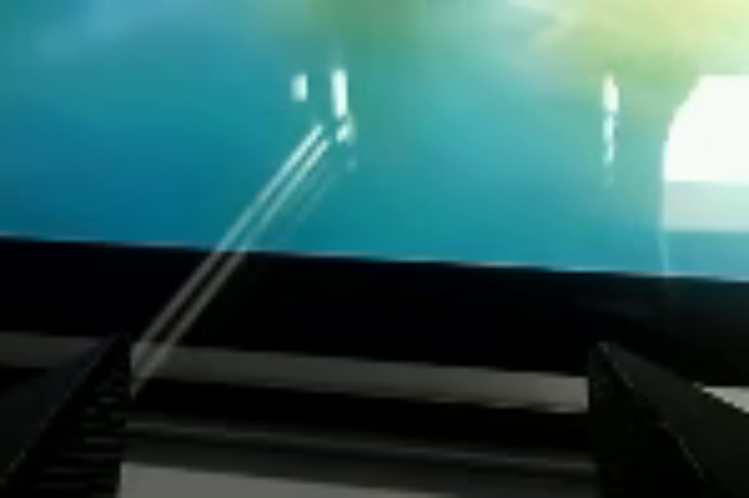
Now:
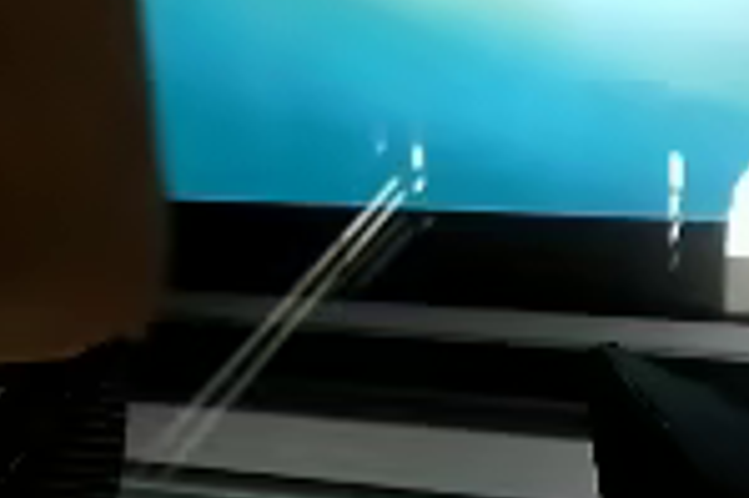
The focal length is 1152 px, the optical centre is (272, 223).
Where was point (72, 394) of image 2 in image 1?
on the gripper
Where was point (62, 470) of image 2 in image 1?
on the gripper
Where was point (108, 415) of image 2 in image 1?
on the gripper
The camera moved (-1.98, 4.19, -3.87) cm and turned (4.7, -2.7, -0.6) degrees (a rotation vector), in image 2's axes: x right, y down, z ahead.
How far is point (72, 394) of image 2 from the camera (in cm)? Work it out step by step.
In image 1: it moves with the camera, so can't triangulate
Estimated depth ≈ 15.2 cm
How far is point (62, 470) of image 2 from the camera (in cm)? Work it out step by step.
In image 1: it moves with the camera, so can't triangulate
Estimated depth ≈ 15.0 cm
